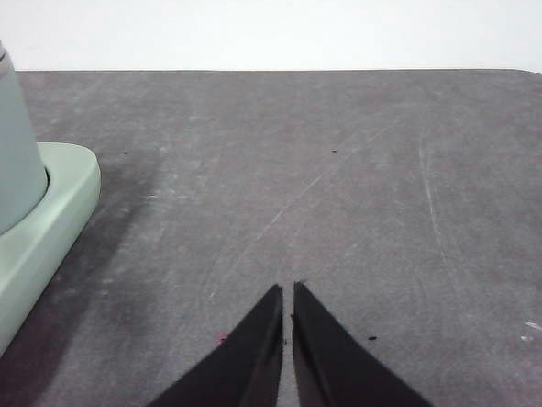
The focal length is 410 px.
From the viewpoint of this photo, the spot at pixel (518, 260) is 30.4 cm away.
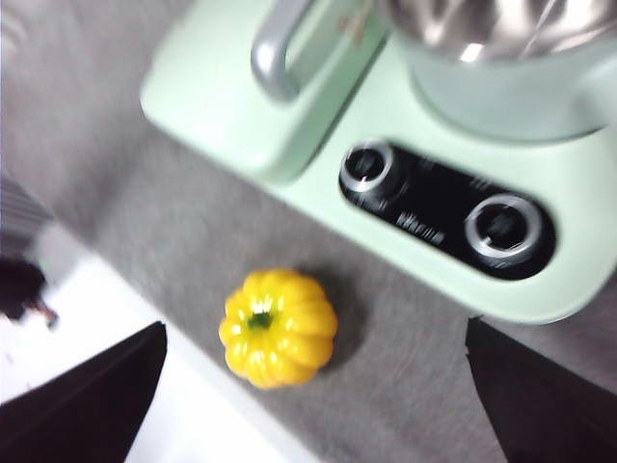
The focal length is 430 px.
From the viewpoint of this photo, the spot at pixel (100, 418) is 9.2 cm away.
